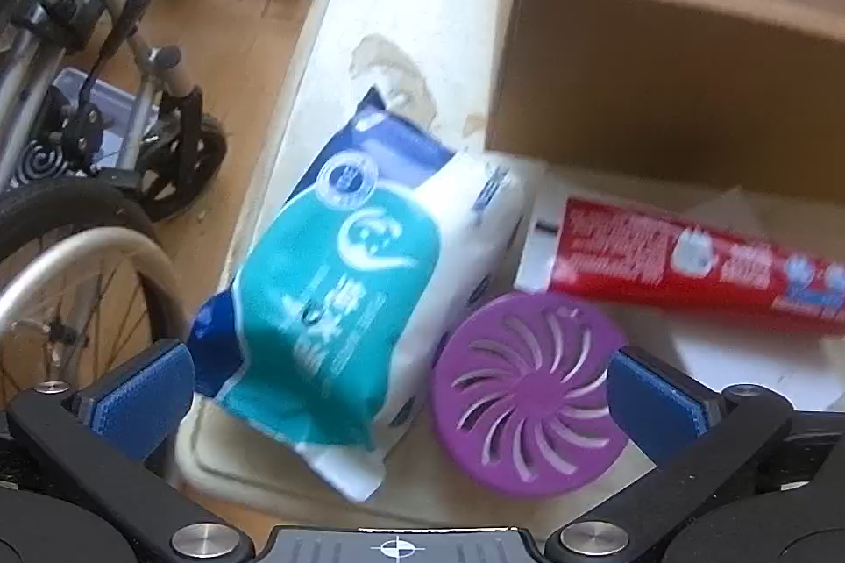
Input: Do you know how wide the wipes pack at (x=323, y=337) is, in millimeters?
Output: 64 millimeters or so.
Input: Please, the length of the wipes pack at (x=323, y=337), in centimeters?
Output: 11.1 centimeters.
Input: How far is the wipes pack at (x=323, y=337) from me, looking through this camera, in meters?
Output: Roughly 0.186 meters from the viewpoint.
